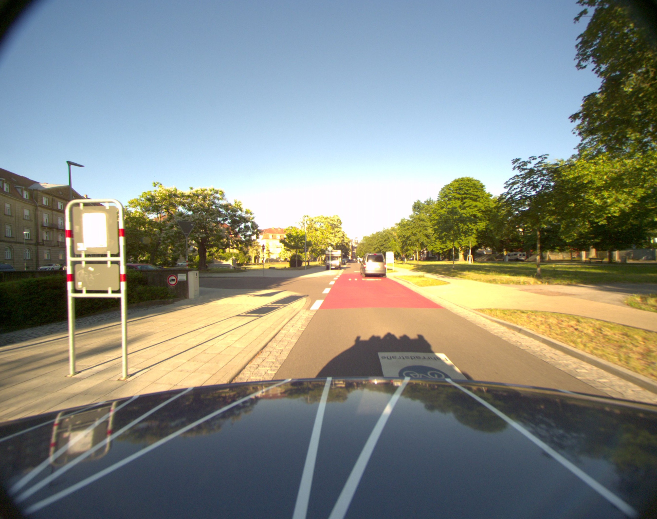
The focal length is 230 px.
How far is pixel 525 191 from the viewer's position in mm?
11291

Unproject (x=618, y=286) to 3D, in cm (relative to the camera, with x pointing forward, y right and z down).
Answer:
(937, 1172, 100)

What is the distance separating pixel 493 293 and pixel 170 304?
480 inches

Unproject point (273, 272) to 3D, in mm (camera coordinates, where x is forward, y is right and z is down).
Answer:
(25944, -6299, 1165)

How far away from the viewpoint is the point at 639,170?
1607 centimetres

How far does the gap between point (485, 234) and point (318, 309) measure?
180 ft

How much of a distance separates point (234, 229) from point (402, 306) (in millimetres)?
25036

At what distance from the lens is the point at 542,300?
7.79 metres

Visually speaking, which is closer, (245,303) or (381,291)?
(245,303)

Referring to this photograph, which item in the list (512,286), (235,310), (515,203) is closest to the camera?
(235,310)

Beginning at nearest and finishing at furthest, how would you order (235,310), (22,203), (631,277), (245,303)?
(235,310) → (245,303) → (631,277) → (22,203)

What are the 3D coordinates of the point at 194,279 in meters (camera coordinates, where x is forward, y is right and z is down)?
(8.57, -5.04, 0.64)

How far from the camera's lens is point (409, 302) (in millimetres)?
8370

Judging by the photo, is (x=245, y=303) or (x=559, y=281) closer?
(x=245, y=303)

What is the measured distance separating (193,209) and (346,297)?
2524 cm

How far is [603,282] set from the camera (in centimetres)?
1026

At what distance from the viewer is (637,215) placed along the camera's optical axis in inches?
853

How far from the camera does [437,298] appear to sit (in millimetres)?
8976

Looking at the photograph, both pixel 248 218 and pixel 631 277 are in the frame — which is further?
pixel 248 218

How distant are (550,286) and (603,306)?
3968 millimetres

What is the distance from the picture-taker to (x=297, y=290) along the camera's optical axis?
1213 centimetres

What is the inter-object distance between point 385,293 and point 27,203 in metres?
74.6

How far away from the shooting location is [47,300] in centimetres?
823
